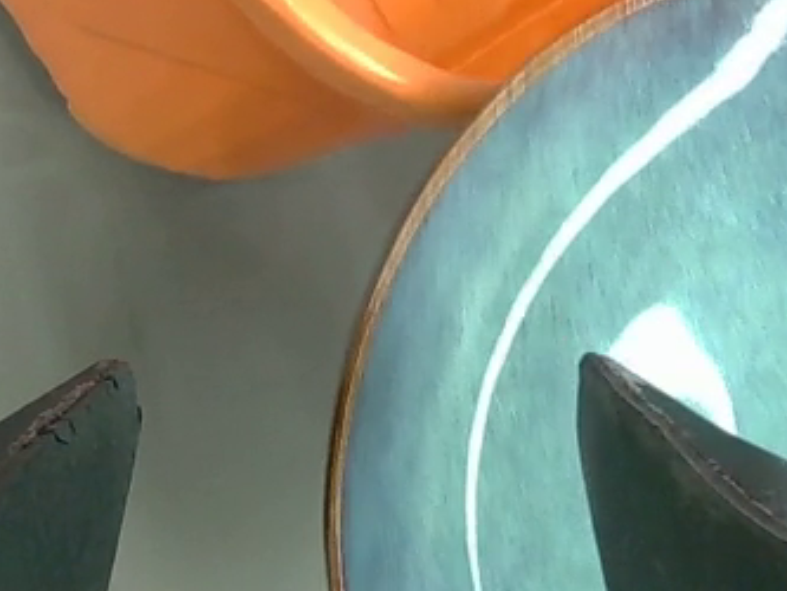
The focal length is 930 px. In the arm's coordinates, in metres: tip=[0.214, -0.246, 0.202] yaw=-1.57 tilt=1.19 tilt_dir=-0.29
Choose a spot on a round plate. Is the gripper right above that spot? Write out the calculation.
Round plate: pixel (764, 187)
Going straight down, the gripper lands at: (41, 427)
Offset right in the picture ≈ 0.100 m
Offset up in the picture ≈ 0.046 m
Picture right, in the arm's axes = (cos(yaw), sin(yaw)) = (cos(-1.57), sin(-1.57)) = (0.001, -1.000)
Picture up, in the arm's axes = (-sin(yaw), cos(yaw)) = (1.000, 0.001)
Move = offset right × picture right + offset up × picture up = 0.100 × (0.001, -1.000) + 0.046 × (1.000, 0.001) = (0.046, -0.100) m
Goal = tip + move = (0.214, -0.246) + (0.046, -0.100) = (0.260, -0.346) m
Length of the move = √(0.046² + (-0.100)²) = 0.110 m
Lined up (within 0.02 m)? 0.110 ≥ 0.02, so no
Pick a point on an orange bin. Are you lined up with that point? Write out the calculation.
Orange bin: pixel (258, 1)
Going straight down, the gripper lands at: (41, 427)
Offset right in the picture ≈ -0.010 m (measured in the arm's xy plane; from this camera angle, the point appears right of the landing spot)
Offset up in the picture ≈ 0.072 m
Picture right, in the arm's axes = (cos(yaw), sin(yaw)) = (cos(-1.57), sin(-1.57)) = (0.001, -1.000)
Picture up, in the arm's axes = (-sin(yaw), cos(yaw)) = (1.000, 0.001)
Move = offset right × picture right + offset up × picture up = -0.010 × (0.001, -1.000) + 0.072 × (1.000, 0.001) = (0.072, 0.010) m
Goal = tip + move = (0.214, -0.246) + (0.072, 0.010) = (0.286, -0.236) m
Length of the move = √(0.072² + 0.010²) = 0.073 m
Lined up (within 0.02 m)? 0.073 ≥ 0.02, so no
